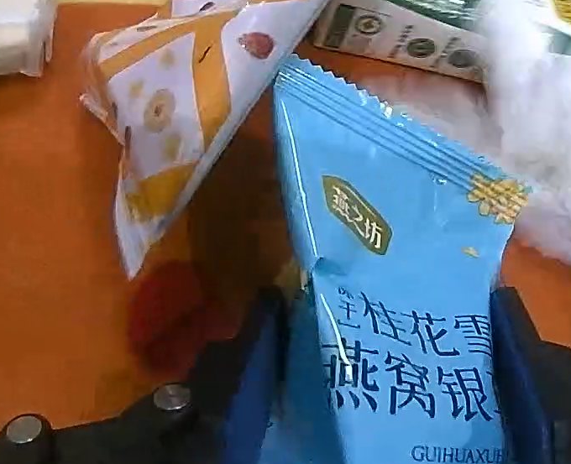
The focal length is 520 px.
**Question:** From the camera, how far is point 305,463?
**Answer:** ~9.2 cm

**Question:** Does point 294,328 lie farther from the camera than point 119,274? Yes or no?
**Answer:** no

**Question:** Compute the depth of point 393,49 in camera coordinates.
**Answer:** ~18.0 cm

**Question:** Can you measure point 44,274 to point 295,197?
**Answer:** ~7.6 cm

